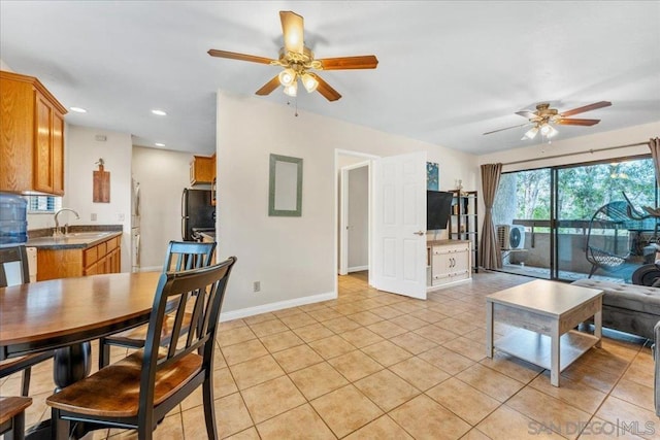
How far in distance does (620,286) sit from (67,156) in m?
7.29

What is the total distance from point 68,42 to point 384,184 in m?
3.71

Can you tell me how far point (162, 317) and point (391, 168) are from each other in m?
3.71

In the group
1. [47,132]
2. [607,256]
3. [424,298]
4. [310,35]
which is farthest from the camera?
[607,256]

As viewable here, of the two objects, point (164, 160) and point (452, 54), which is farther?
point (164, 160)

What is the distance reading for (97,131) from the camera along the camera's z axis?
13.8 ft

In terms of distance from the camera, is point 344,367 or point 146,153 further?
point 146,153

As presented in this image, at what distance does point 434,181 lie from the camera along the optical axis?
17.0 feet

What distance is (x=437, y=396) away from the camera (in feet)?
5.77

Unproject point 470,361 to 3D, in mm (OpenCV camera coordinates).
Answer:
(1161, 1165, 2174)

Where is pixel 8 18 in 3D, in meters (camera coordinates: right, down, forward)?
(-2.21, -1.39, 1.82)

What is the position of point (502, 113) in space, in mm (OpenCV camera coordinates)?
(2339, -1438, 3568)

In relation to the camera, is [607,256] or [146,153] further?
[146,153]

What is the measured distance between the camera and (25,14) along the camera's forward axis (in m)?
1.79

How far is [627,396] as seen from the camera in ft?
5.74

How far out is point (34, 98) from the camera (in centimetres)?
231

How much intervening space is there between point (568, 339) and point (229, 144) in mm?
3848

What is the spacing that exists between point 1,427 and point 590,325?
4.24 meters

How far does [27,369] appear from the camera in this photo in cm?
146

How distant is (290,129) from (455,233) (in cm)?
399

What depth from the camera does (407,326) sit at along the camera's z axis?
2.87 metres

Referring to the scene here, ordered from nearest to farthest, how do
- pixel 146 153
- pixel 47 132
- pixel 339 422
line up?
pixel 339 422 → pixel 47 132 → pixel 146 153

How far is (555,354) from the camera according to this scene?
1.85 metres
